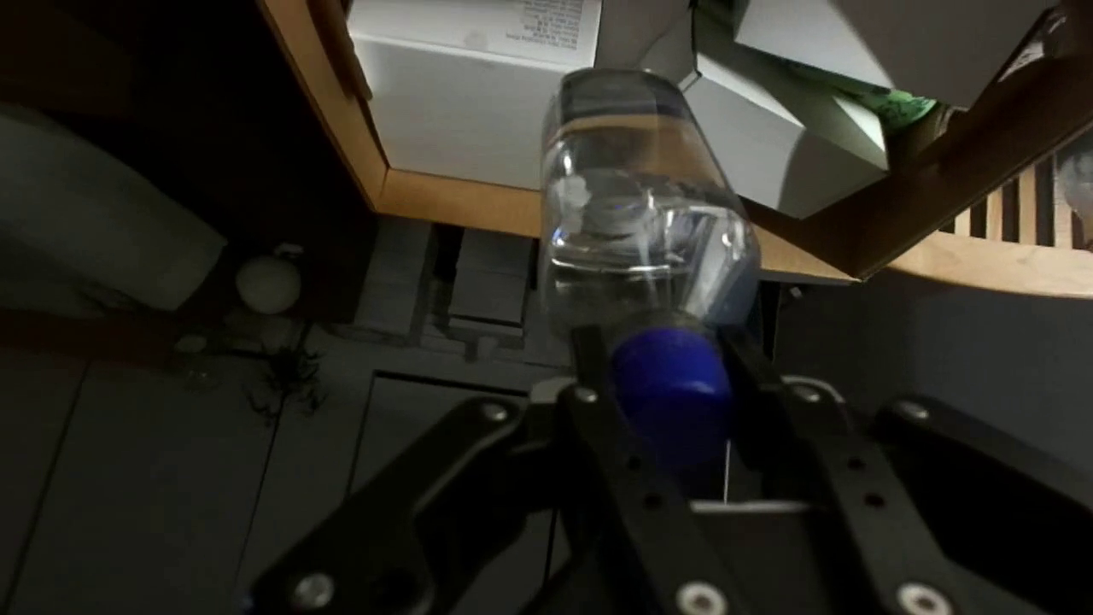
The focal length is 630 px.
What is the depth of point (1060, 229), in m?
0.89
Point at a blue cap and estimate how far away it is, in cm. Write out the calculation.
Position in the image: (673, 391)
Endpoints: (654, 328), (695, 464)
Apparent span = √((695 − 654)² + (464 − 328)²) = 142 px
Actual span ≈ 3.4 cm
Depth = focal length × actual span ÷ apparent span = 630 × 3.4 ÷ 142 = 15.1 cm
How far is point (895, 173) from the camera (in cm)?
43.3
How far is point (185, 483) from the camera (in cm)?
304.9
